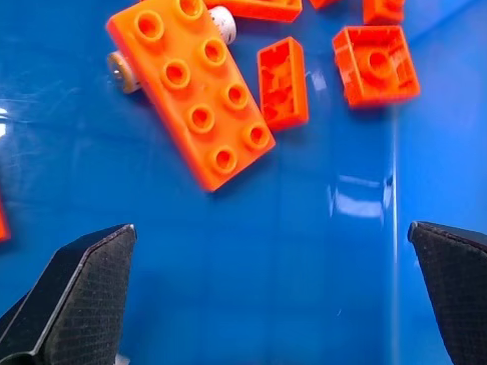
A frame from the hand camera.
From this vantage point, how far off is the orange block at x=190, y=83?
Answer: 13.3 cm.
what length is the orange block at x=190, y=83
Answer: 6.3 cm.
